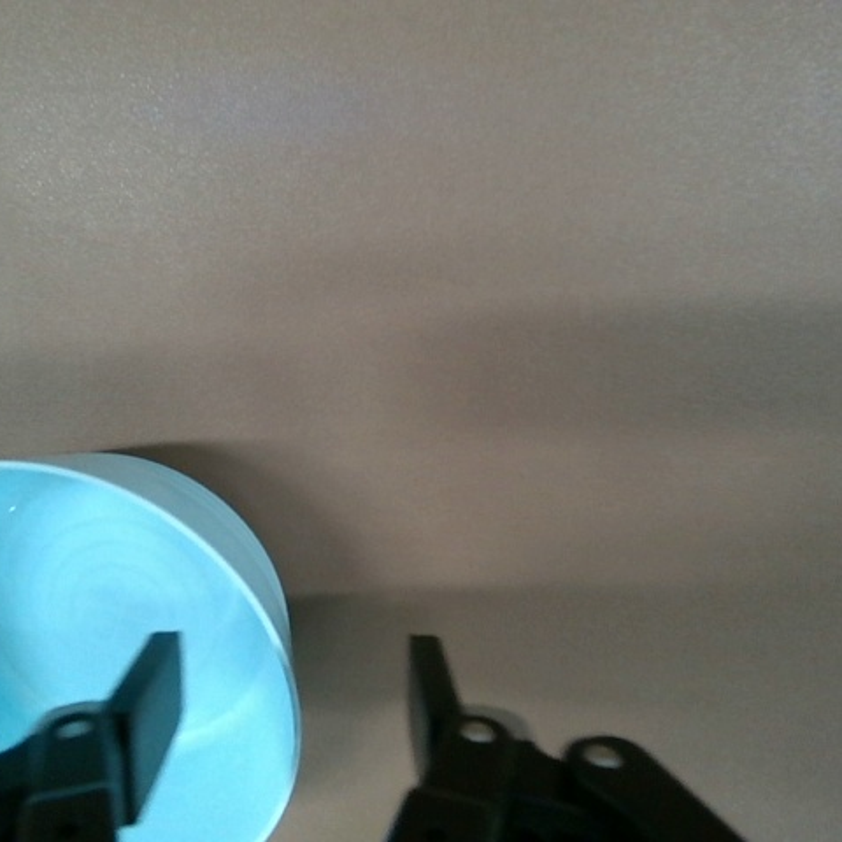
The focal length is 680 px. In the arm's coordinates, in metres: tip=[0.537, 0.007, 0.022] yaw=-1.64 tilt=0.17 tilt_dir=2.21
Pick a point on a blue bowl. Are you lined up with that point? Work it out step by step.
Blue bowl: pixel (7, 606)
Where the gripper would land: (315, 615)
Error right in the image: about -0.092 m
Error up in the image: about 0.000 m
Image right, in the arm's axes = (cos(yaw), sin(yaw)) = (cos(-1.64), sin(-1.64)) = (-0.069, -0.998)
Image up, in the arm's axes = (-sin(yaw), cos(yaw)) = (0.998, -0.069)
Move = error right * image right + error up * image up = -0.092 * (-0.069, -0.998) + 0.000 * (0.998, -0.069) = (0.006, 0.092) m
Target = tip + move = (0.537, 0.007) + (0.006, 0.092) = (0.543, 0.099) m
Distance to move = sqrt(0.006^2 + 0.092^2) = 0.092 m
Lined up (within 0.02 m)? 0.092 >= 0.02, so no
